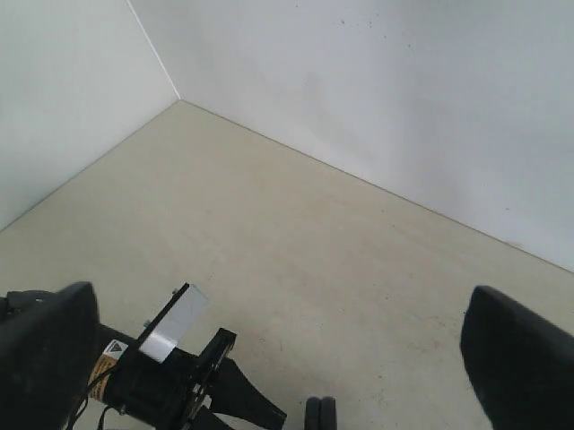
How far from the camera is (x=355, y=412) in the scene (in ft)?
1.65

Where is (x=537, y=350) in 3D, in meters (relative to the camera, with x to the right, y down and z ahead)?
(0.050, 0.031, 0.088)

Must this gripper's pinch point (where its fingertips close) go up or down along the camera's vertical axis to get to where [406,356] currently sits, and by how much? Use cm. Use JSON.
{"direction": "down", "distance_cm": 15.9}

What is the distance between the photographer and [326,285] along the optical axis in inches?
24.74

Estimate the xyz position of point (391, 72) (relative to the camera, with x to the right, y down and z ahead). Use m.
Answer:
(0.126, -0.148, 0.528)

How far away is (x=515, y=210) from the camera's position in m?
0.54

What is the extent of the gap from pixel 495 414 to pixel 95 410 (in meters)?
0.62

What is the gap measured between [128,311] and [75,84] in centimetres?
51.5

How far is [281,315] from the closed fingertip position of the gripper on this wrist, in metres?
0.51

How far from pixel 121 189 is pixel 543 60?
79.7cm

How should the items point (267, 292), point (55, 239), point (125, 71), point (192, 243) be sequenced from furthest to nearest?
point (125, 71), point (55, 239), point (192, 243), point (267, 292)

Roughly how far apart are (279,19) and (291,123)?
20.9 cm

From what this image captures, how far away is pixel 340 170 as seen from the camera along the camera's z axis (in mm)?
783

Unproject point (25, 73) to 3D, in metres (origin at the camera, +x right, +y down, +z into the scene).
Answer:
(-0.499, -0.237, 0.856)

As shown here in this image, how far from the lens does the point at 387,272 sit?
61.4 cm

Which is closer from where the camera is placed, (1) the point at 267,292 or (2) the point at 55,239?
(1) the point at 267,292

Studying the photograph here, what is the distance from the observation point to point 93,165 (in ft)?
3.41

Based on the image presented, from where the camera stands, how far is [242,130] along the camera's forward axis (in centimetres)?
96.0

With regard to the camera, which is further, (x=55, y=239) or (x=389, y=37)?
(x=55, y=239)

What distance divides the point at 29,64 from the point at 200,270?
1.756 ft

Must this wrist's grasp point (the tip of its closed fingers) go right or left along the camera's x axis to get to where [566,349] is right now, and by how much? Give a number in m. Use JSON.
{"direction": "right", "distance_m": 0.054}

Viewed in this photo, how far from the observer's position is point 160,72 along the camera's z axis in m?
1.07

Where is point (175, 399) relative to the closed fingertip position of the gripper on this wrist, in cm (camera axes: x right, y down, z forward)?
(-9.6, 14.7, 27.0)

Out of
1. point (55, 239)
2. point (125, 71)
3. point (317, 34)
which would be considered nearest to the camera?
point (317, 34)

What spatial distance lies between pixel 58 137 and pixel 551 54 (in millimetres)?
905

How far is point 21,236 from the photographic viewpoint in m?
0.92

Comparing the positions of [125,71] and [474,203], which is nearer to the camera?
[474,203]
